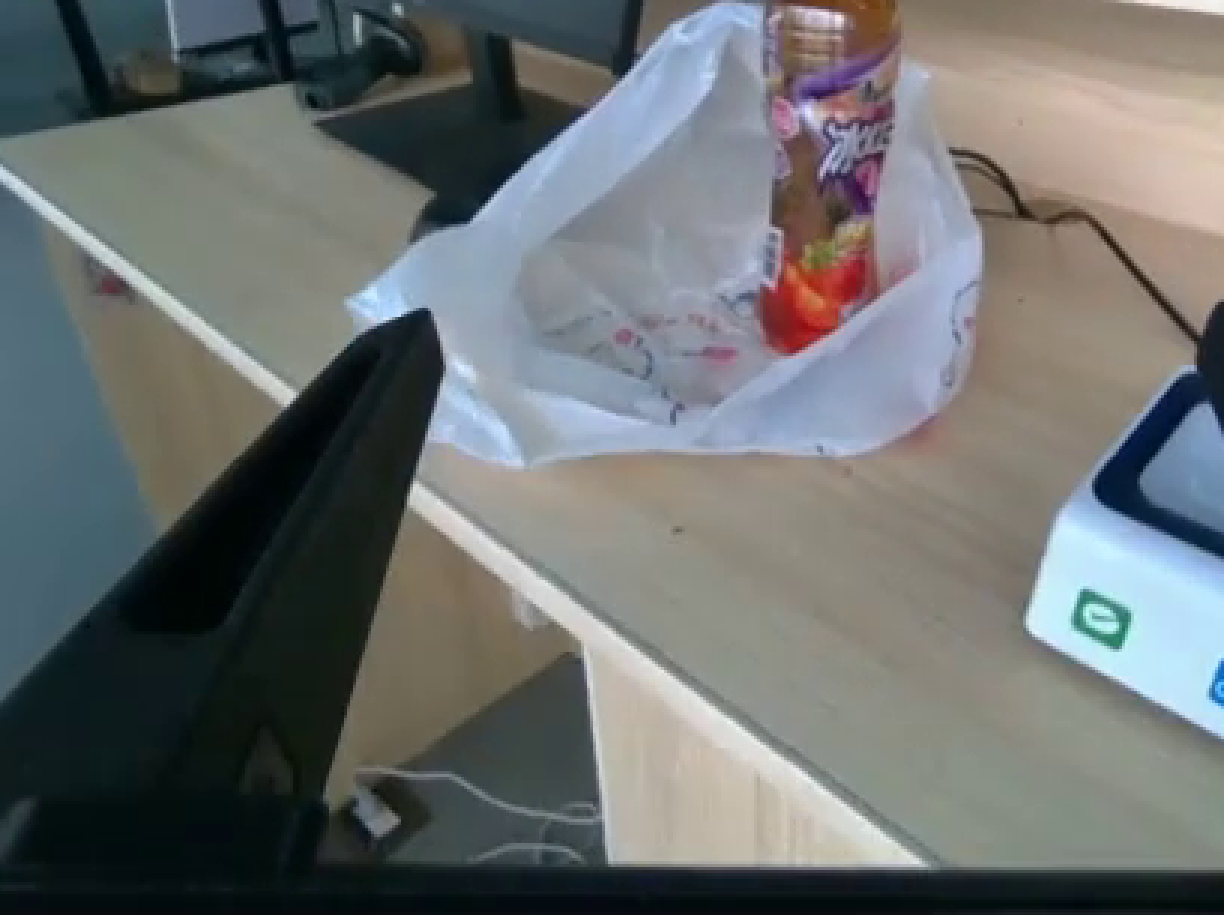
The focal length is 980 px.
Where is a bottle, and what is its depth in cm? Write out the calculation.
Location: (830, 28)
Opposite edges: (769, 128), (888, 129)
Apparent size = √((888 − 769)² + (129 − 128)²) = 119 px
Actual size ≈ 5.7 cm
Distance from the camera = focal length × actual size / apparent size = 980 × 5.7 / 119 = 46.9 cm
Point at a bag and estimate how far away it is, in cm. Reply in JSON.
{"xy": [591, 291], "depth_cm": 57.0}
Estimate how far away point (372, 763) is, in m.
1.39
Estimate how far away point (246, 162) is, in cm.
79.1
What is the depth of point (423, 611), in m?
1.37
